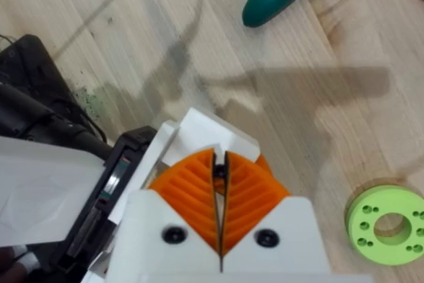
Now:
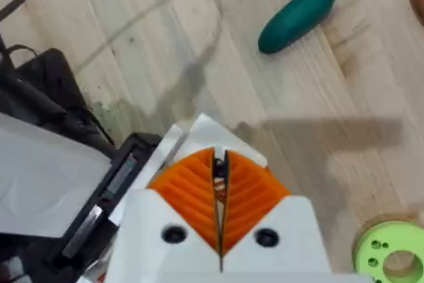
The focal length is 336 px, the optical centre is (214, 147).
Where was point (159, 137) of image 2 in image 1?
[150, 130]
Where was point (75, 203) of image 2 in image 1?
[73, 208]
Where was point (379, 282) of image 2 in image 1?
[370, 243]
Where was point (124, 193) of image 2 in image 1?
[121, 193]
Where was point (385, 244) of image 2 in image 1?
[376, 208]
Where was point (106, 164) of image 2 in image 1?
[99, 167]
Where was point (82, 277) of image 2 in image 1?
[88, 272]
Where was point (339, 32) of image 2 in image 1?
[324, 0]
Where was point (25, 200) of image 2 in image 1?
[24, 214]
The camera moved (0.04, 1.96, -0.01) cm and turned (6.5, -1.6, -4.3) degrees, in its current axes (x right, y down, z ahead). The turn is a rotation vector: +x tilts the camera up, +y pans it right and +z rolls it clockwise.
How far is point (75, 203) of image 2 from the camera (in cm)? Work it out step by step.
Same point in image 1: (73, 208)
Lens distortion: small
Corrected for the turn = (73, 208) rotated by (-6.5, 1.6, 4.3) degrees = (75, 237)
Shift in y = 237 - 203 = 34 px
Pixels from centre = 237 - 147 = 90 px
Depth = (focal length * move down - pixels from centre * move ahead) / shift = (336 * 1.96 - 90 * (-0.01)) / 34 = (658.56 - (-0.9)) / 34 = 659.46 / 34 = 19.4 cm
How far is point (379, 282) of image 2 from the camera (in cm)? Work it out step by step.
Same point in image 1: (370, 243)
Lens distortion: small
Corrected for the turn = (370, 243) rotated by (-6.5, 1.6, 4.3) degrees = (379, 300)
Shift in y = 300 - 282 = 18 px
Pixels from centre = 300 - 147 = 153 px
Depth = (focal length * move down - pixels from centre * move ahead) / shift = (336 * 1.96 - 153 * (-0.01)) / 18 = (658.56 - (-1.53)) / 18 = 660.09 / 18 = 36.7 cm
